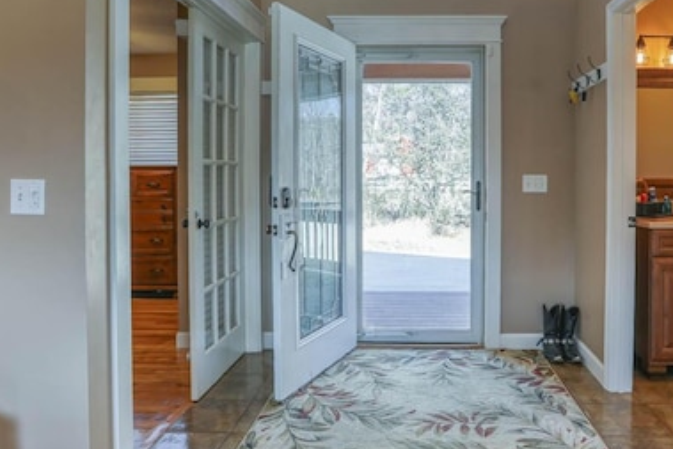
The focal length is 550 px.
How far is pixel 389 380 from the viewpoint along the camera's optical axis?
3.23 meters

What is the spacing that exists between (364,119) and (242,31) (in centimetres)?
102

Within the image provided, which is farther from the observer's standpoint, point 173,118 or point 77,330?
point 173,118

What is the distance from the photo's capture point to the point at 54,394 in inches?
78.6

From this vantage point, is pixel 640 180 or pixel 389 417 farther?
pixel 640 180

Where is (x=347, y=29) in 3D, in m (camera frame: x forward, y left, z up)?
(3.63, -0.08, 1.33)

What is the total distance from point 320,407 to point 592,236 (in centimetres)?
185

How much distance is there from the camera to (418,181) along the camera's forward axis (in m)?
3.85

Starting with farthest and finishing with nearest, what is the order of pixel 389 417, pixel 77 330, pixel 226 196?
1. pixel 226 196
2. pixel 389 417
3. pixel 77 330

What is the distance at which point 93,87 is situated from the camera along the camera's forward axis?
6.29 ft

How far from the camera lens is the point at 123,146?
2076mm

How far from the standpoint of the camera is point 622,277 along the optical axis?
9.24 feet

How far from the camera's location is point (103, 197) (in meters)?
2.01

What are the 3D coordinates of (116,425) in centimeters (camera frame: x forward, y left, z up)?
(214, 77, -71)

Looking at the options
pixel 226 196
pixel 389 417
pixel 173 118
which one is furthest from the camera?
pixel 173 118

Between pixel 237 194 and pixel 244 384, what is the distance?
45.4 inches

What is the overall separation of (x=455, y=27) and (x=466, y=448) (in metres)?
2.57

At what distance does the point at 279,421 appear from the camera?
9.13 feet

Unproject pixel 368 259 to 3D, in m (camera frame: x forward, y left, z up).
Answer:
(3.97, -0.25, -0.25)

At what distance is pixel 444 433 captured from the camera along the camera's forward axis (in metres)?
2.54

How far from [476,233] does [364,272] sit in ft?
2.79

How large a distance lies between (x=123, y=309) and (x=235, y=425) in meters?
0.96

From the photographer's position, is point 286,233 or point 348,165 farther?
point 348,165
